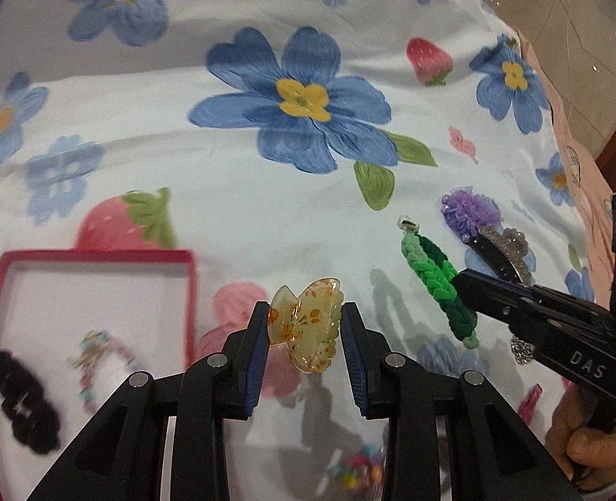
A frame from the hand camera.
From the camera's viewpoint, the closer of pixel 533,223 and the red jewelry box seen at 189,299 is the red jewelry box seen at 189,299.
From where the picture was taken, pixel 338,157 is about 0.281 meters away.
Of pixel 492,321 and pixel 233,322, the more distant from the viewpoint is pixel 492,321.
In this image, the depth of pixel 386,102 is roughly 0.363 meters.
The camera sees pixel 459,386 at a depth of 0.065 meters.
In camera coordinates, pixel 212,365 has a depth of 0.076 meters.
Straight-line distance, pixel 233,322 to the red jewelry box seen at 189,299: 0.037 meters.
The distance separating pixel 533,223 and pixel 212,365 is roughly 0.506 meters.
